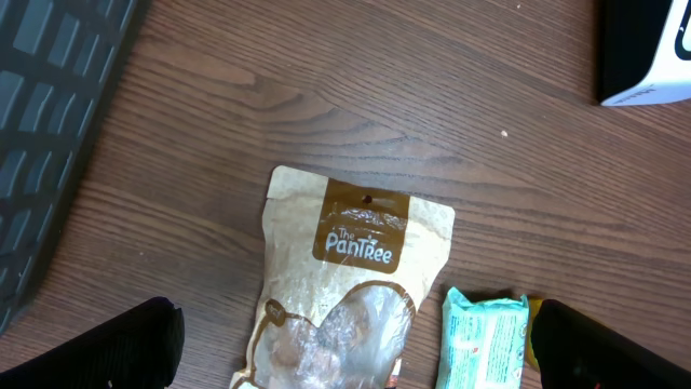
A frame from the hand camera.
Which way, right or left, would the Pantree pouch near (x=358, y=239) travel in the picture if someone kicked it straight away from the packet near (x=486, y=325)?

left

Split the photo with one vertical cut so the Pantree pouch and the packet near (x=486, y=325) land in different parts: is the packet near (x=486, y=325) in the left or right part?

right

With y pointing up, when moving the mouse from the Pantree pouch to the packet near (x=486, y=325), is the vertical offset positive or negative?

negative

